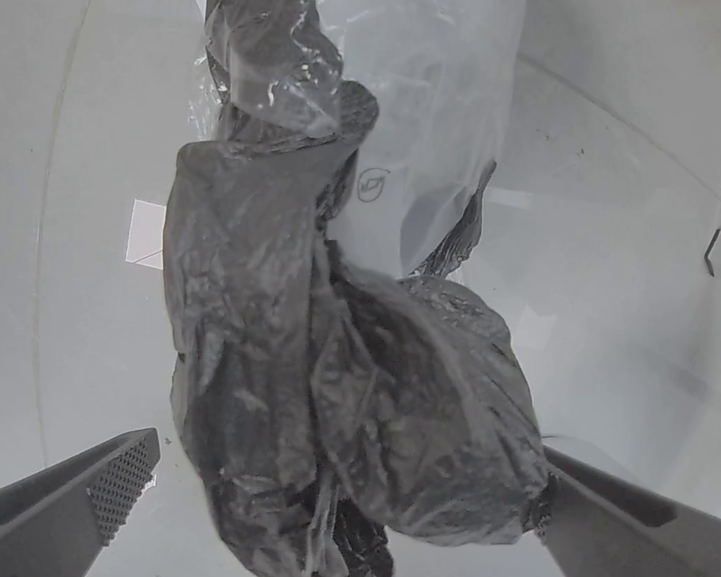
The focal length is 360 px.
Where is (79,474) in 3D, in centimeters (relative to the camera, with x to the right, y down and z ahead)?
(-5.7, 4.0, 5.8)

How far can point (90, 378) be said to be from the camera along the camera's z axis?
0.414 ft

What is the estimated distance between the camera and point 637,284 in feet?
0.596

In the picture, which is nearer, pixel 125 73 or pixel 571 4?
pixel 125 73

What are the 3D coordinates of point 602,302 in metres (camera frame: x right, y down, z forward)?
(0.131, 0.009, 0.177)

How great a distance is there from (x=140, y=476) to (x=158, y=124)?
0.365ft

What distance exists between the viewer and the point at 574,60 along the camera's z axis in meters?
0.133

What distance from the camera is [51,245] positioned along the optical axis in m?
0.107

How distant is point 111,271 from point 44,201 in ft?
0.124

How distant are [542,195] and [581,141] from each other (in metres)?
0.033

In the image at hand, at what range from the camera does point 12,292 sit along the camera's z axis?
0.107m

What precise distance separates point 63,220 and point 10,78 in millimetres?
61

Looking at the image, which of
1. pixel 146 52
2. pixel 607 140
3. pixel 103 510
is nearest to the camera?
pixel 103 510

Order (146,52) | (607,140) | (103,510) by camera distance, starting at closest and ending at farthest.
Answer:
(103,510) < (146,52) < (607,140)

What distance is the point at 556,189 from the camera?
149mm

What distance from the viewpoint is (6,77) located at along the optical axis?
0.269 ft

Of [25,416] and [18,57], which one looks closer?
[18,57]

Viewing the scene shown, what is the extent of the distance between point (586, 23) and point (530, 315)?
14.0 centimetres

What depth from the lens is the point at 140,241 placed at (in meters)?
0.116

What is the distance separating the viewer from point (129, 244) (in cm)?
11.5

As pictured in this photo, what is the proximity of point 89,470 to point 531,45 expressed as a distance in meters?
0.203

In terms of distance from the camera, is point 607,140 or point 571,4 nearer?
point 571,4

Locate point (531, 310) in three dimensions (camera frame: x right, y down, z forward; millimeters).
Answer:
(81, 11, 166)
